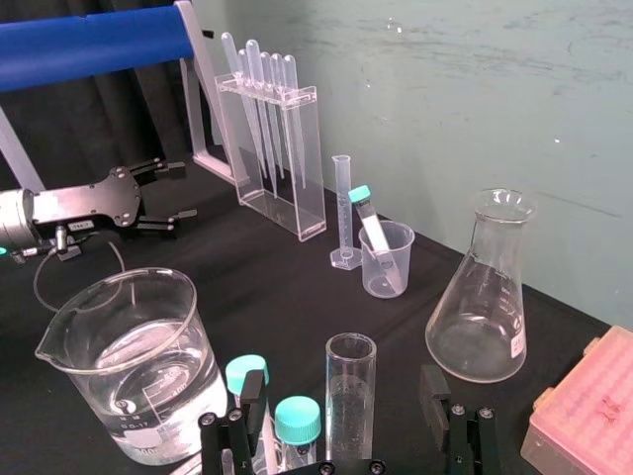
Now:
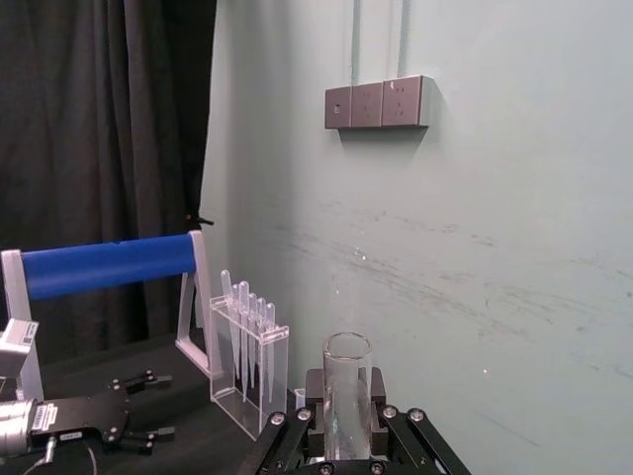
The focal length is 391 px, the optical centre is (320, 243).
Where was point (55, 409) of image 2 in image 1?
[55, 198]
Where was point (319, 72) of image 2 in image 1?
out of view
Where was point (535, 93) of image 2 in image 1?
out of view
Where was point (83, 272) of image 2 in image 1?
[51, 56]
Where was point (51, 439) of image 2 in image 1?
[59, 229]
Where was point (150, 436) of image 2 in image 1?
[170, 220]
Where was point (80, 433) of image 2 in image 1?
[91, 223]
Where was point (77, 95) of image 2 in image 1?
out of view
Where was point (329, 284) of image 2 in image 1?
[358, 78]
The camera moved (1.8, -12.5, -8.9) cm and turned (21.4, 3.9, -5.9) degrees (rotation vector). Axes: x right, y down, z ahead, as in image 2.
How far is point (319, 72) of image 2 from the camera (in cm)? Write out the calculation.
In image 1: out of view, so can't triangulate
Depth ≈ 95.2 cm
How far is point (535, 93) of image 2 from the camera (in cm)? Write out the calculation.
In image 1: out of view, so can't triangulate
Depth ≈ 58.4 cm
